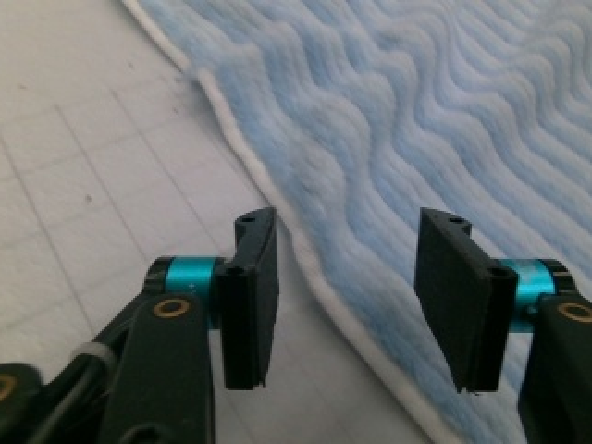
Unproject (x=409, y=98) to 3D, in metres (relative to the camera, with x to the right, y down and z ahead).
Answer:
(0.049, -0.053, 0.172)

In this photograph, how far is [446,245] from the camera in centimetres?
8.5

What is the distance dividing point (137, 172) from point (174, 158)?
0.044 feet

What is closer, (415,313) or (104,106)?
(415,313)

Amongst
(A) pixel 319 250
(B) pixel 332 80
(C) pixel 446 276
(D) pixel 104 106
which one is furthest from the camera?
(B) pixel 332 80

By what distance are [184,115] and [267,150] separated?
3.5 centimetres

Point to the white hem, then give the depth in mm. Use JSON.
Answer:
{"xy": [319, 280], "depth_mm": 122}

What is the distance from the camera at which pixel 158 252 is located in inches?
4.74

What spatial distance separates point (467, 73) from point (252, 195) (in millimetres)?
133

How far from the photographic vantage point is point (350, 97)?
0.537 feet

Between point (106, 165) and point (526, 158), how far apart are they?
0.17 m

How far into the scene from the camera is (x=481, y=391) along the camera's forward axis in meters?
0.07

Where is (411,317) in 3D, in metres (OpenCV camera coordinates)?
(0.035, 0.029, 0.120)

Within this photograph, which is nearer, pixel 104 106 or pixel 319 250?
pixel 319 250

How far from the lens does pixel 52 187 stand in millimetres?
128

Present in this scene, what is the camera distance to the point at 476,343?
0.07 metres

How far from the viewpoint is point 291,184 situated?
140mm

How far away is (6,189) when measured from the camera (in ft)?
0.41
